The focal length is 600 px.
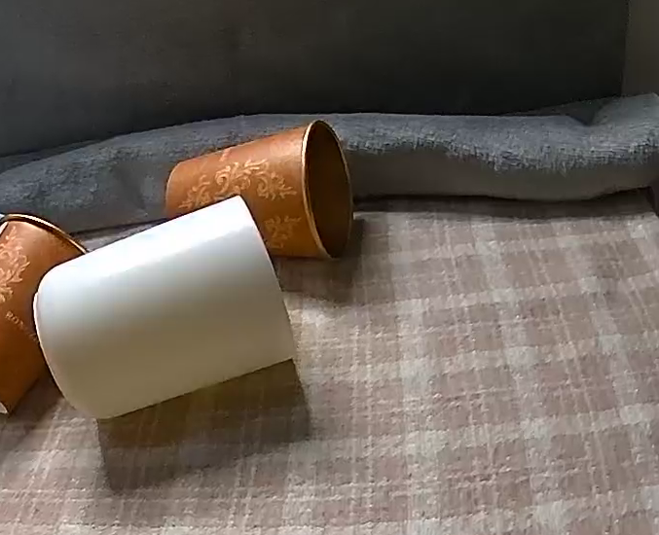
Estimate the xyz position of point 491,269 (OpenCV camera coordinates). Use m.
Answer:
(0.083, -0.001, 0.301)

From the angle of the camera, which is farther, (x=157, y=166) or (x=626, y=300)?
(x=157, y=166)

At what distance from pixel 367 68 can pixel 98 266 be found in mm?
216

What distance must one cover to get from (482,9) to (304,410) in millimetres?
258

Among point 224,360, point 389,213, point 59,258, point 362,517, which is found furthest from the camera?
point 389,213

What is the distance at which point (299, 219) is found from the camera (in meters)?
0.280

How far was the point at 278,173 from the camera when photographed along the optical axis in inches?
11.05

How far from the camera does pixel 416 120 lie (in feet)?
1.092

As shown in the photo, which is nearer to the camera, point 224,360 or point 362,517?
point 362,517

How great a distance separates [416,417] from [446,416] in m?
0.012

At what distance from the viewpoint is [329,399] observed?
0.249 meters

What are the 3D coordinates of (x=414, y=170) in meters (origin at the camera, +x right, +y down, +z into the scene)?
(0.049, -0.055, 0.334)

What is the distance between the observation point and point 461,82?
0.364 meters

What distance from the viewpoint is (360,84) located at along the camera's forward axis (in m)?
0.366

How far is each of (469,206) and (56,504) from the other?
0.882ft

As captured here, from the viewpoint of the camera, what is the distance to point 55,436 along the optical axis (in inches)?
9.63

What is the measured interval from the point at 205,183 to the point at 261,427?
12.8cm

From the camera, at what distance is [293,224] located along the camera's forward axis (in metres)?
0.282

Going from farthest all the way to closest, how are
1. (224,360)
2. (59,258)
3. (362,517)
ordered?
(59,258) → (224,360) → (362,517)

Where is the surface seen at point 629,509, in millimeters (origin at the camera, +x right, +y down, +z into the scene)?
(117, 80, 192)

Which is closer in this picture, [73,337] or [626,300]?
[73,337]

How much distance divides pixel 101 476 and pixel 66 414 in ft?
0.145

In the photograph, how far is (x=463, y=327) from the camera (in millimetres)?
273
